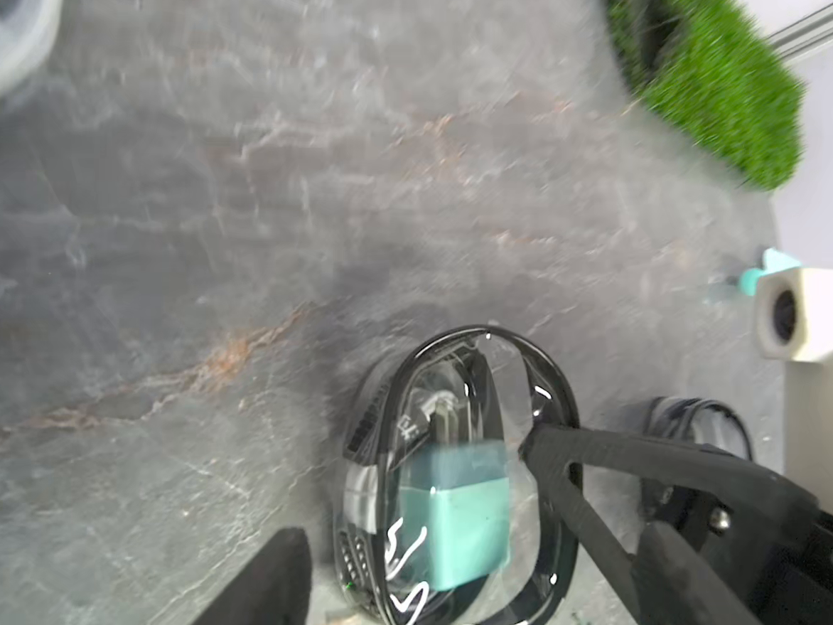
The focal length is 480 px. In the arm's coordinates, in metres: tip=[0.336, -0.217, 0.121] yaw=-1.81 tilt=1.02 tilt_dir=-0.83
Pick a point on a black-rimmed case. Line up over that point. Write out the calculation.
Black-rimmed case: pixel (560, 572)
Spot straight below the gripper: (463, 555)
Error right in the picture ≈ 0.078 m
Error up in the picture ≈ -0.018 m
Picture right, in the arm's axes = (cos(yaw), sin(yaw)) = (cos(-1.81), sin(-1.81)) = (-0.237, -0.972)
Picture up, in the arm's axes = (-sin(yaw), cos(yaw)) = (0.972, -0.237)
Move = error right * picture right + error up * picture up = 0.078 * (-0.237, -0.972) + (-0.018) * (0.972, -0.237) = (-0.036, -0.072) m
Goal = tip + move = (0.336, -0.217) + (-0.036, -0.072) = (0.300, -0.289) m
Length of the move = sqrt((-0.036)^2 + (-0.072)^2) = 0.080 m
Already lined up (within 0.02 m)? 0.080 >= 0.02, so no
